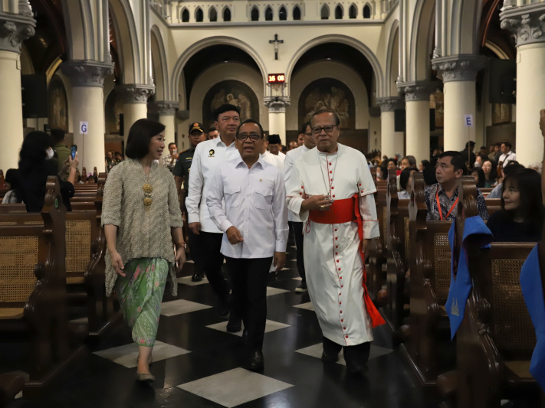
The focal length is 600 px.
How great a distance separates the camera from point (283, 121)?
24.1 m

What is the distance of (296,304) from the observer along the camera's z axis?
5.91 meters

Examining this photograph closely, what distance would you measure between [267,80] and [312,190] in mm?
19843

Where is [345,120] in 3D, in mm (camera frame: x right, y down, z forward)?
(3525, -4044, 29293)

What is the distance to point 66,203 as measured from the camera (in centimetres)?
522

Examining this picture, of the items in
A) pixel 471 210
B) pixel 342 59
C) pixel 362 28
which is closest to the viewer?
pixel 471 210

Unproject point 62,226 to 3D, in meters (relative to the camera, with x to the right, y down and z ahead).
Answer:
(-1.42, 0.15, 4.08)

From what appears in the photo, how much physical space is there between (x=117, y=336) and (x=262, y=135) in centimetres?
203

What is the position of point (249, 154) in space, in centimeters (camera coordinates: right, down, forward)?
(-16, -34, 414)

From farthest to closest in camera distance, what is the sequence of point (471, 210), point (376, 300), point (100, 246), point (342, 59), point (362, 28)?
point (342, 59), point (362, 28), point (376, 300), point (100, 246), point (471, 210)

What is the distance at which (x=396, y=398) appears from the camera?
3.49 m

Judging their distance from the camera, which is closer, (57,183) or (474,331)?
(474,331)

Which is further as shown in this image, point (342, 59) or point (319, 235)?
point (342, 59)

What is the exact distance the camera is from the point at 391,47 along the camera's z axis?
2261 cm

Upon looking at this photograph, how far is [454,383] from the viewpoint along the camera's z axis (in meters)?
3.13

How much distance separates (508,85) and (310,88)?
59.4 ft

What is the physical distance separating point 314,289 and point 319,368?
20.6 inches

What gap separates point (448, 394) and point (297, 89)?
26949 millimetres

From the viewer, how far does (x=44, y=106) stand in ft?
38.1

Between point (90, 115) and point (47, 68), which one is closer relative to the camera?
point (90, 115)

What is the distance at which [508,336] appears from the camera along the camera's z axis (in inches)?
119

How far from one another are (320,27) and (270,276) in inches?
703

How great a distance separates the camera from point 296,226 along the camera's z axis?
21.9 feet
